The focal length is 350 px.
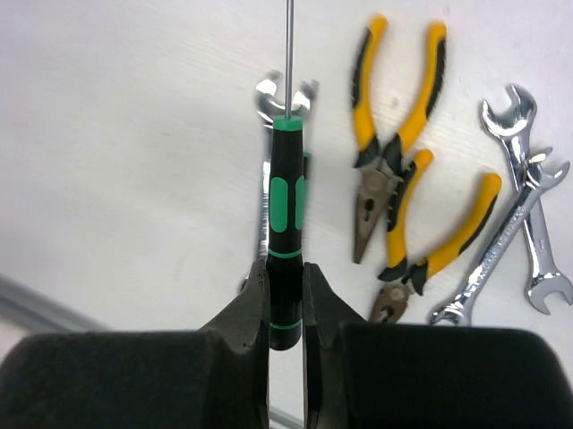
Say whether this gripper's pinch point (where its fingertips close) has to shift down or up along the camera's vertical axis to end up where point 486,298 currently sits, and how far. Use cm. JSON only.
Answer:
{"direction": "down", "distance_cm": 3.6}

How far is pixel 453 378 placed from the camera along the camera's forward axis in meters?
0.032

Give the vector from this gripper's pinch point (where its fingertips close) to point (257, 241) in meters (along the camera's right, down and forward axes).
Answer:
(-0.024, -0.004, 0.129)

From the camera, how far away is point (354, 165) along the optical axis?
245 millimetres

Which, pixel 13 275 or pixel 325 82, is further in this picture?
pixel 13 275

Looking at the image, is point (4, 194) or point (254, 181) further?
point (4, 194)

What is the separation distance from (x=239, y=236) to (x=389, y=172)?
4.85 inches

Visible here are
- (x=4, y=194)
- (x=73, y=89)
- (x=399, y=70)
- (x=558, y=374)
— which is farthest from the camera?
(x=4, y=194)

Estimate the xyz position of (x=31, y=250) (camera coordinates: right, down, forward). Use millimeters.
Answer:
(-236, 31, 317)

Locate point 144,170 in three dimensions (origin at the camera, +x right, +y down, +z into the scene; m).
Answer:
(-0.118, -0.038, 0.282)

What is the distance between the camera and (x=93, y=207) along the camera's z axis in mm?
297

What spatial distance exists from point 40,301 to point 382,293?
31.2 centimetres

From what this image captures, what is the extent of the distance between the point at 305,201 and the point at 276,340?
0.139 meters

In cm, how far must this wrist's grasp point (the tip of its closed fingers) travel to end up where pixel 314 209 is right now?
12.1

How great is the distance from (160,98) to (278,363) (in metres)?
0.234

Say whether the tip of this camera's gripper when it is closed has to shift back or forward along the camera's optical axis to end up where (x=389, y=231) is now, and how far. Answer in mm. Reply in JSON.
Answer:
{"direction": "forward", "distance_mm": 98}

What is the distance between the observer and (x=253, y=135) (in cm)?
26.1

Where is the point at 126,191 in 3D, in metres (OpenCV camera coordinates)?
(-0.135, -0.021, 0.289)

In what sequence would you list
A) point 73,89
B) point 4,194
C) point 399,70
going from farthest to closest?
point 4,194 > point 73,89 > point 399,70

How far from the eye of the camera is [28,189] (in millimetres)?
305

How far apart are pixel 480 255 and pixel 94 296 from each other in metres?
0.322

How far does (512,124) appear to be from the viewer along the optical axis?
0.228 metres

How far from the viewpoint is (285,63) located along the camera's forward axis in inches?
9.73

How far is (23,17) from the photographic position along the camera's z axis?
27.5cm

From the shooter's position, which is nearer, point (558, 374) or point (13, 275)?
point (558, 374)

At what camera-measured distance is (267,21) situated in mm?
244
